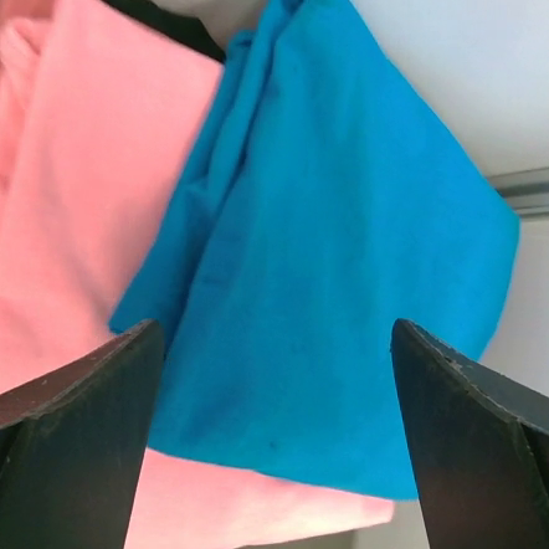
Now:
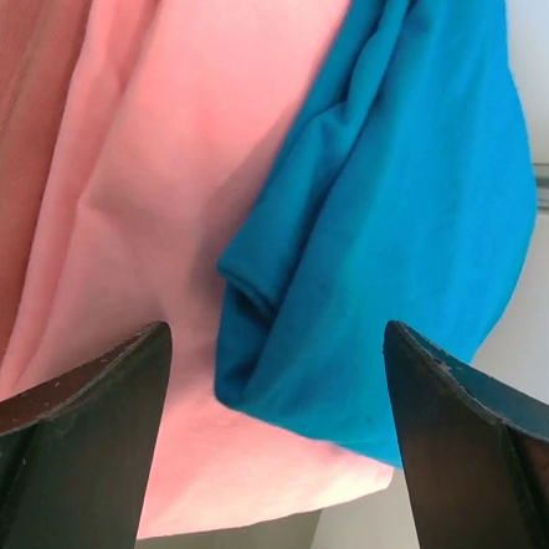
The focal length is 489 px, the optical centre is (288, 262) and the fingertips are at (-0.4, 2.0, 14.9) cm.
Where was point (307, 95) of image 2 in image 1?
[180, 173]
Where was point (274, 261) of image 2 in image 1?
[159, 314]
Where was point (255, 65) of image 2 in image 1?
[119, 163]
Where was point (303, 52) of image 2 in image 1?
[168, 141]
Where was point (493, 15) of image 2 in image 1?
[363, 62]
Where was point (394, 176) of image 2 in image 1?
[270, 223]
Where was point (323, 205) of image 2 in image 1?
[200, 259]
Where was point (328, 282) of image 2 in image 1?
[204, 322]
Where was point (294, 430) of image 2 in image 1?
[199, 459]
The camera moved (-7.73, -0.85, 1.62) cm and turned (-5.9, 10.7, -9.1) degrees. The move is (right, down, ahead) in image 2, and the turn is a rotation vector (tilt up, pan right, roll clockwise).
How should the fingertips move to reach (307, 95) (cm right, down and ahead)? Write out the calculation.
Same point in image 1: (180, 173)
Lens distortion: small
With the camera's turn undone = (180, 173) rotated by (5.9, -10.7, 9.1) degrees = (96, 88)
Parallax in x = 96 - 307 = -211 px
Pixels from centre = 96 - 288 = -192 px
Depth = (focal length × move right - pixels from centre × move ahead) / parallax = (489 × (-7.73) - (-192) × 1.62) / (-211) = (-3779.97 - (-311.04)) / (-211) = -3468.93 / (-211) = 16.4 cm
Right of the camera = (x - centre x) × depth / focal length = (307 - 288) × 16.4 / 489 = 0.6 cm
Down from the camera = (y - centre y) × depth / focal length = (95 - 262) × 16.4 / 489 = -5.6 cm
From the fingertips = (right, down, depth) - fingertips = (0.6, -5.6, 16.4) - (-0.4, 2.0, 14.9) = (1.0, -7.6, 1.5) cm
Between the fingers? no
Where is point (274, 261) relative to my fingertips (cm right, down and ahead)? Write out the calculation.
Same point in image 1: (159, 314)
Lens distortion: small
With the camera's turn undone = (159, 314) rotated by (5.9, -10.7, 9.1) degrees = (53, 235)
Parallax in x = 53 - 274 = -221 px
Pixels from centre = 53 - 288 = -235 px
Depth = (focal length × move right - pixels from centre × move ahead) / parallax = (489 × (-7.73) - (-235) × 1.62) / (-221) = (-3779.97 - (-380.7)) / (-221) = -3399.27 / (-221) = 15.4 cm
Right of the camera = (x - centre x) × depth / focal length = (274 - 288) × 15.4 / 489 = -0.4 cm
Down from the camera = (y - centre y) × depth / focal length = (261 - 262) × 15.4 / 489 = 0.0 cm
From the fingertips = (right, down, depth) - fingertips = (-0.4, 0.0, 15.4) - (-0.4, 2.0, 14.9) = (0.0, -2.0, 0.5) cm
Between the fingers? no
